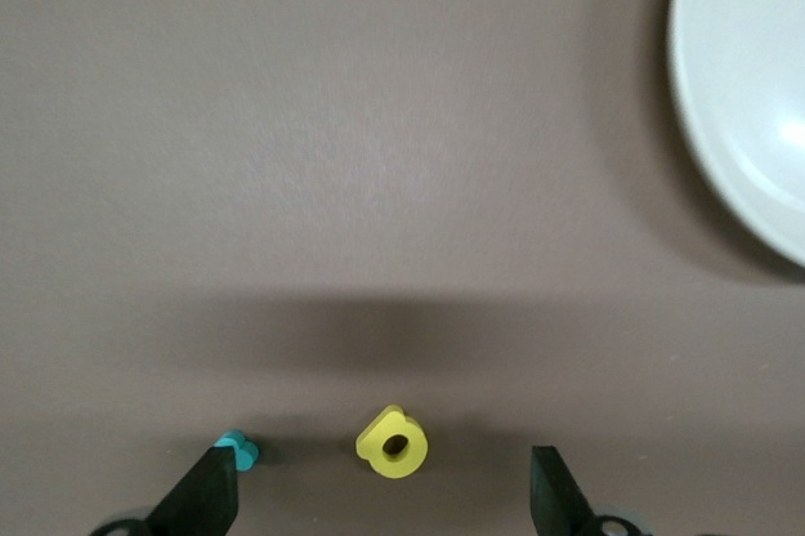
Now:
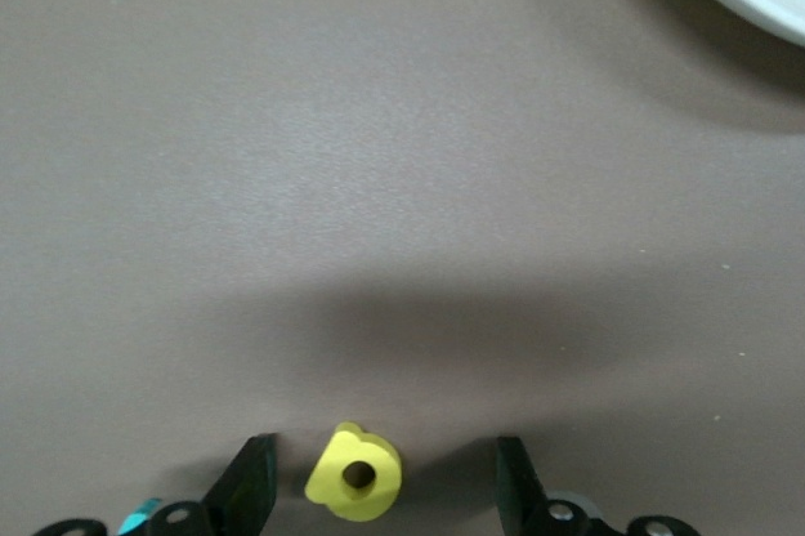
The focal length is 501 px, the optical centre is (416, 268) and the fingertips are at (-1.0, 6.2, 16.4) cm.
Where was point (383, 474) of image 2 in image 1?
[414, 446]
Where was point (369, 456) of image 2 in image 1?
[407, 432]
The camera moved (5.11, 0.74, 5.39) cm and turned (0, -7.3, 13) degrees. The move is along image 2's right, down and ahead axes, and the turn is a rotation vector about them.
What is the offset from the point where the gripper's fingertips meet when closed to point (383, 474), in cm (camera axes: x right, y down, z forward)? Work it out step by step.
In image 1: (414, 446)
Lens distortion: small
With the camera's turn undone = (414, 446) rotated by (0, 7.3, -13) degrees = (518, 437)
Parallax in x = 518 - 383 = 135 px
Pixels from centre = 518 - 416 = 102 px
Depth = (focal length · move right - pixels from centre · move ahead) / parallax = (501 · 5.11 - 102 · 5.39) / 135 = (2560.11 - 549.78) / 135 = 2010.33 / 135 = 14.9 cm
Right of the camera = (x - centre x) · depth / focal length = (383 - 416) · 14.9 / 501 = -1.0 cm
Down from the camera = (y - centre y) · depth / focal length = (474 - 268) · 14.9 / 501 = 6.1 cm
From the fingertips = (right, down, depth) - fingertips = (-1.0, 6.1, 14.9) - (-1.0, 6.2, 16.4) = (0.0, -0.1, -1.5) cm
Between the fingers? yes
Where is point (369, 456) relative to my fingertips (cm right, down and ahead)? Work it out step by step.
In image 1: (407, 432)
Lens distortion: small
With the camera's turn undone = (407, 432) rotated by (0, 7.3, -13) degrees = (508, 424)
Parallax in x = 508 - 369 = 139 px
Pixels from centre = 508 - 416 = 92 px
Depth = (focal length · move right - pixels from centre · move ahead) / parallax = (501 · 5.11 - 92 · 5.39) / 139 = (2560.11 - 495.88) / 139 = 2064.23 / 139 = 14.9 cm
Right of the camera = (x - centre x) · depth / focal length = (369 - 416) · 14.9 / 501 = -1.4 cm
Down from the camera = (y - centre y) · depth / focal length = (456 - 268) · 14.9 / 501 = 5.6 cm
From the fingertips = (right, down, depth) - fingertips = (-1.4, 5.6, 14.9) - (-1.0, 6.2, 16.4) = (-0.4, -0.6, -1.5) cm
Between the fingers? yes
